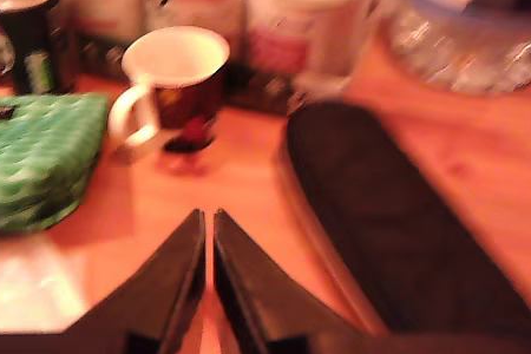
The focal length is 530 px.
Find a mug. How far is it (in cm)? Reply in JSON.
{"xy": [172, 64], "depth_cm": 45.4}
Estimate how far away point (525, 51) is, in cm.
48.4
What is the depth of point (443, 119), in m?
0.491
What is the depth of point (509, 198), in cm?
41.4
